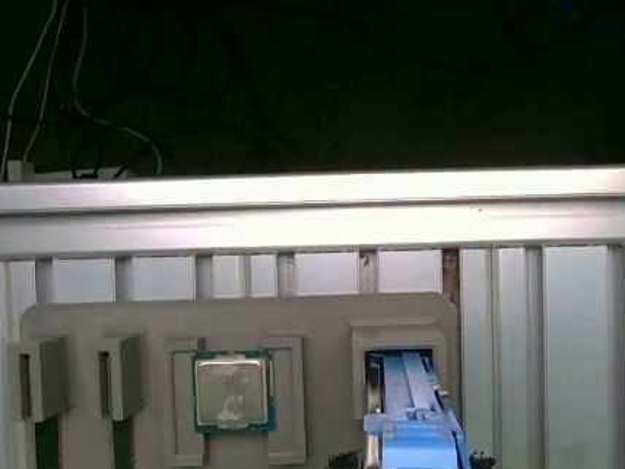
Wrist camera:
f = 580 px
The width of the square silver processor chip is 3.3 cm.
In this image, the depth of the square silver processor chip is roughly 25.9 cm.
